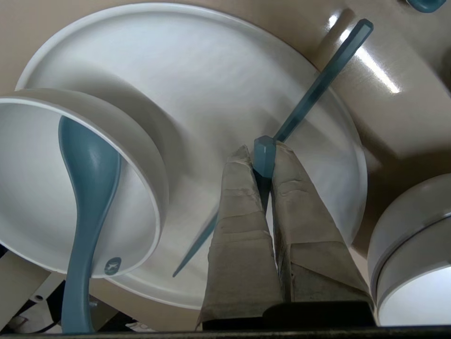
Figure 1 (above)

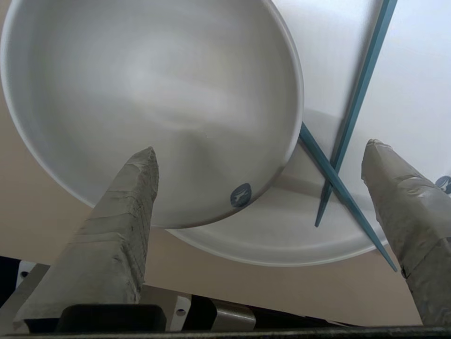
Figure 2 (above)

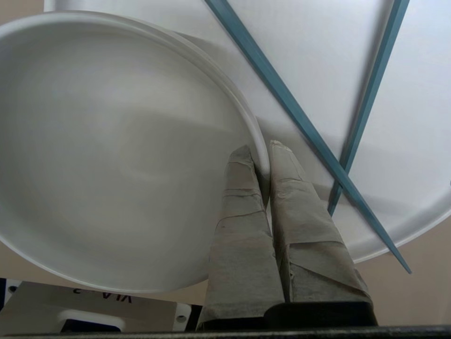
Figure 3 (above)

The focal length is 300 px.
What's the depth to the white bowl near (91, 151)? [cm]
16.9 cm.
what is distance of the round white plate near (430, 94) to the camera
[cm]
15.6 cm.
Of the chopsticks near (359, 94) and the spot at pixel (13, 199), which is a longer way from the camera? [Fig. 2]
The spot at pixel (13, 199).
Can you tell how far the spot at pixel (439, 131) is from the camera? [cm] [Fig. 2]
17.7 cm.
